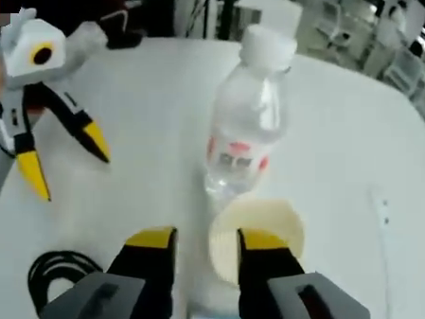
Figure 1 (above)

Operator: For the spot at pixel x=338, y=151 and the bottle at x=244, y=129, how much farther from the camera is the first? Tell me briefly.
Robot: 162 mm behind.
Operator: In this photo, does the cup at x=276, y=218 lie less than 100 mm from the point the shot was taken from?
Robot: No
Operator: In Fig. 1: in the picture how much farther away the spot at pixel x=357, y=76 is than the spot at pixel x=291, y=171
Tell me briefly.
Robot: Around 254 mm, I think.
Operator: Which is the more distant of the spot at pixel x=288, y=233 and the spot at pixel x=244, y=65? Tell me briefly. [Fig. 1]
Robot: Looks like the spot at pixel x=288, y=233.
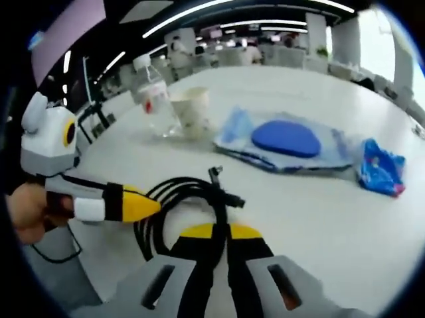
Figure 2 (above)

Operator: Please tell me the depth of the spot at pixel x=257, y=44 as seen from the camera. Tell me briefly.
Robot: 2090 mm from the camera.
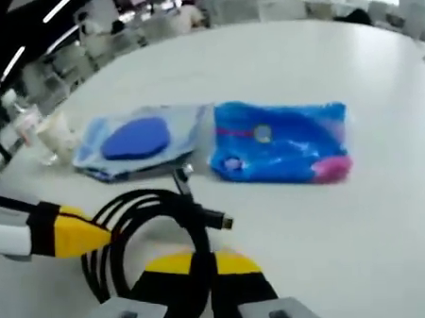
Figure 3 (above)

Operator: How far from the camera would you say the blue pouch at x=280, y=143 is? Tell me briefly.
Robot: Estimated at 180 mm.
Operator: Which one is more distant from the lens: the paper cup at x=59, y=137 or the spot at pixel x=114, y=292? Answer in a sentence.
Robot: The paper cup at x=59, y=137, it's more distant.
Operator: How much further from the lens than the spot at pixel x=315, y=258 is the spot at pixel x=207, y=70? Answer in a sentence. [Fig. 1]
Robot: It's 193 mm deeper.
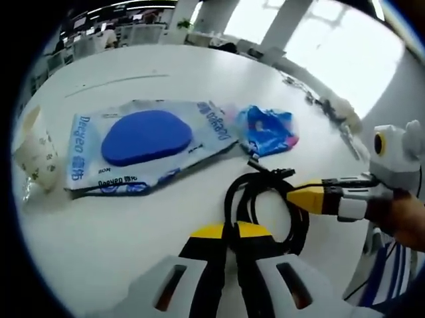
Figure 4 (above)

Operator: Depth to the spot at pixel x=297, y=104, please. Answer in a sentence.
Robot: I'd say 453 mm.
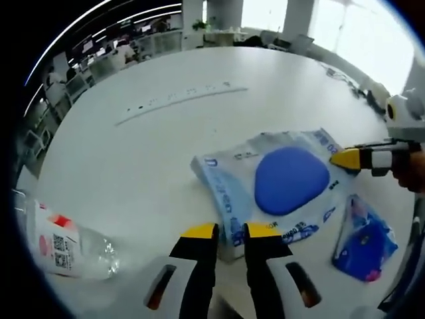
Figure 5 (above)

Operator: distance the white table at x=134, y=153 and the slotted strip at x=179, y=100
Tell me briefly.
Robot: 142 mm or so.
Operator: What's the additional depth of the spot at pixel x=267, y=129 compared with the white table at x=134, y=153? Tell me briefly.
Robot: About 33 mm further away.
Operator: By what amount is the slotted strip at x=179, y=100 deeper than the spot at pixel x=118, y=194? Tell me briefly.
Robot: About 111 mm.
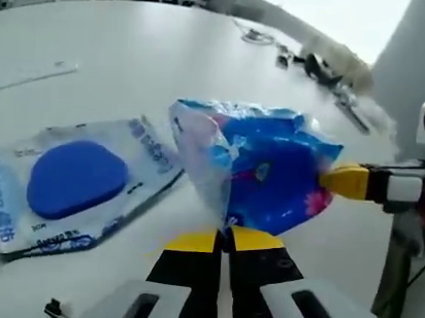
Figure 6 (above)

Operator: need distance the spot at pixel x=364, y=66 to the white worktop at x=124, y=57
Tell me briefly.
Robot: ~1346 mm
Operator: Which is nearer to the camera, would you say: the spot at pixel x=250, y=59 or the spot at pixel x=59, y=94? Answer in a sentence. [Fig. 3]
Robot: It's the spot at pixel x=250, y=59.
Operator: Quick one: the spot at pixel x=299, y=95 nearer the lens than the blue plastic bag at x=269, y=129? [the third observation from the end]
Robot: No
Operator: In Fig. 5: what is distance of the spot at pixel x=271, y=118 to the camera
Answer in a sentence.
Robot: That's 226 mm.
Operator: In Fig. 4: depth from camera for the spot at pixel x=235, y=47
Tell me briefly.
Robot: Looks like 1765 mm.
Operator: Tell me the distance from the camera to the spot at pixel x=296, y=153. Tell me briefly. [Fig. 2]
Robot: 171 mm, roughly.
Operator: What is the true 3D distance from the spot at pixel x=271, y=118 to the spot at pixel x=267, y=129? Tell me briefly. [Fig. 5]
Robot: approx 33 mm
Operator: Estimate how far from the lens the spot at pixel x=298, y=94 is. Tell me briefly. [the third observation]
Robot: Approximately 251 mm.
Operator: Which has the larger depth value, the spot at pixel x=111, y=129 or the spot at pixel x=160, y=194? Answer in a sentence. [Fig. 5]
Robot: My answer is the spot at pixel x=111, y=129.
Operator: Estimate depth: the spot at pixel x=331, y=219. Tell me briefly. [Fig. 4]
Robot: About 176 mm from the camera.
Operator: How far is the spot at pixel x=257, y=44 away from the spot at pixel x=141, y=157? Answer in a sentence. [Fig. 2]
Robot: It's about 3210 mm.
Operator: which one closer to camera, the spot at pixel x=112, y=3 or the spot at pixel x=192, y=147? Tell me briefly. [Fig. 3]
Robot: The spot at pixel x=192, y=147, it seems.
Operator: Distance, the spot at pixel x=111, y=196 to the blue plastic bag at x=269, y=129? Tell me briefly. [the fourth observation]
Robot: roughly 242 mm
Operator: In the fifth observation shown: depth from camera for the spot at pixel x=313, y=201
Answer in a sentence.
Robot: The spot at pixel x=313, y=201 sits about 139 mm away.
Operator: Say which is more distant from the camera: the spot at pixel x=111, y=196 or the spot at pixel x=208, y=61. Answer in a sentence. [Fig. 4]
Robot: I think the spot at pixel x=208, y=61.
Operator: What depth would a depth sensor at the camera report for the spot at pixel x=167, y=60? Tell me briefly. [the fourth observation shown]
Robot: Somewhere near 345 mm.
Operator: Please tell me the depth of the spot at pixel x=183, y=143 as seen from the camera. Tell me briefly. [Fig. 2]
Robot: Roughly 249 mm from the viewpoint.
